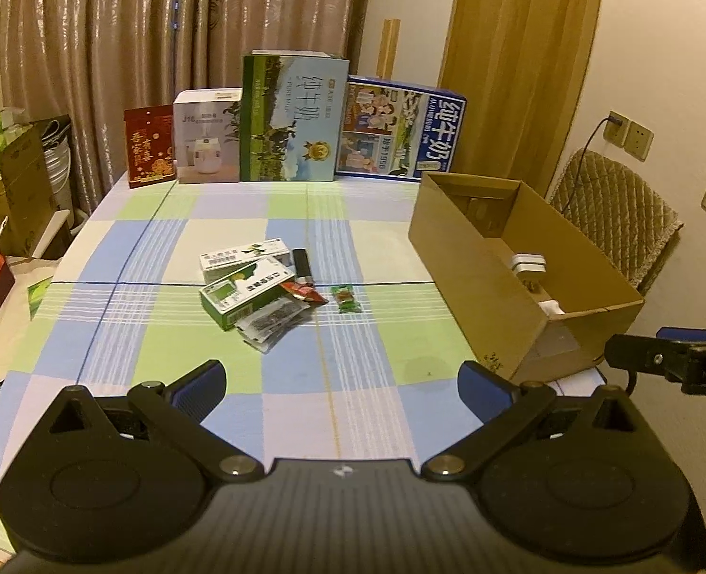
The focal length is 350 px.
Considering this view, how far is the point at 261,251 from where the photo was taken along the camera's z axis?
0.490 m

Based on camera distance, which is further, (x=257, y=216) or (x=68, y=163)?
(x=68, y=163)

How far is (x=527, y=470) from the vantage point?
2.17 inches

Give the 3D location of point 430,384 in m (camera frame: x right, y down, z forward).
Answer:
(0.089, 0.112, 0.391)

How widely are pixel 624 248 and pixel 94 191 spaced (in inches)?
82.72

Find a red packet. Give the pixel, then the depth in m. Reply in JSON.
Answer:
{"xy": [305, 293], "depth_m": 0.428}

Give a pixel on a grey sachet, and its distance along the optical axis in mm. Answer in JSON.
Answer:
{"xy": [271, 320], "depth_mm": 404}

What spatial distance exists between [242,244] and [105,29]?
1.408 m

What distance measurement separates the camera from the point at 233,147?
25.37 inches

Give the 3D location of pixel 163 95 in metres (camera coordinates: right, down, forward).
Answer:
(-0.820, -0.830, 1.224)

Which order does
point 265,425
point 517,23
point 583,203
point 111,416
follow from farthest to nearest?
point 583,203, point 517,23, point 265,425, point 111,416

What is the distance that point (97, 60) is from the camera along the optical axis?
1000 millimetres

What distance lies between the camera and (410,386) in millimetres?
387

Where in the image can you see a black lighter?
[303,264]

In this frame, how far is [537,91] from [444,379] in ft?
2.896

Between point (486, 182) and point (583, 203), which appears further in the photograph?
point (583, 203)

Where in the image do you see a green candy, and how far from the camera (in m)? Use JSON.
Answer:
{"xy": [346, 300], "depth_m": 0.479}

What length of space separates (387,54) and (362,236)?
0.794 metres

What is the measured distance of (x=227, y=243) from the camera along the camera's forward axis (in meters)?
0.539

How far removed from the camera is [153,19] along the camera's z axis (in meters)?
0.998

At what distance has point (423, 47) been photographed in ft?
2.607
